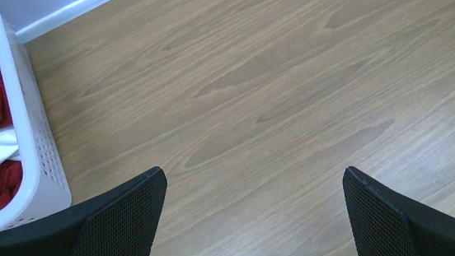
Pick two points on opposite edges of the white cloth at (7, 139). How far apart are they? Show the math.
True span ≈ 3.4 cm
Endpoints: (5, 127), (10, 158)
Span in pixels = sqrt((10 - 5)^2 + (158 - 127)^2) = 31 px
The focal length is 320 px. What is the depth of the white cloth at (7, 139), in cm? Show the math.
Depth = focal length * true span / span in pixels = 320 * 3.4 / 31 = 35.1 cm
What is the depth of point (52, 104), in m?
0.425
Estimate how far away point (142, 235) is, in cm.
12.2
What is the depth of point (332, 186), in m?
0.335
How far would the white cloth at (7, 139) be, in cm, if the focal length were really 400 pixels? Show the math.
Depth = focal length * true span / span in pixels = 400 * 3.4 / 31 = 43.9 cm
